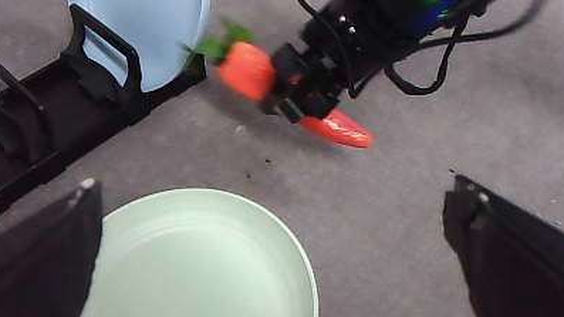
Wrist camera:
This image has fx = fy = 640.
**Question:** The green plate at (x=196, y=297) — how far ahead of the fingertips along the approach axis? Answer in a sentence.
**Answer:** In the gripper's forward direction, the gap from the tips to the green plate at (x=196, y=297) measures 28.5 cm.

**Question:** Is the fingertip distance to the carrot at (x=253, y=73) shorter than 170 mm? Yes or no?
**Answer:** No.

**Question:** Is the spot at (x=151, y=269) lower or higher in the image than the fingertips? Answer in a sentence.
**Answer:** The spot at (x=151, y=269) is lower in the image.

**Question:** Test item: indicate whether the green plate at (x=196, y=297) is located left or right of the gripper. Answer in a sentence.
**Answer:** Relative to the gripper, the green plate at (x=196, y=297) is on the left.

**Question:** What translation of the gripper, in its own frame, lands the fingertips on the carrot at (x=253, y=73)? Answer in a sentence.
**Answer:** The TCP reaches the carrot at (x=253, y=73) after a tool-frame translation of 1.9 cm to the left, 11.8 cm down and 38.3 cm forward.

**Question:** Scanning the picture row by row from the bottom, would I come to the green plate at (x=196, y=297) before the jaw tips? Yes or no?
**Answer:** Yes.

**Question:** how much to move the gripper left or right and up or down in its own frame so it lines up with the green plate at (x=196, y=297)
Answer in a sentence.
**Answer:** To line the gripper up with the green plate at (x=196, y=297) in its own frame, it should move 6.0 cm to the left and 26.4 cm down.

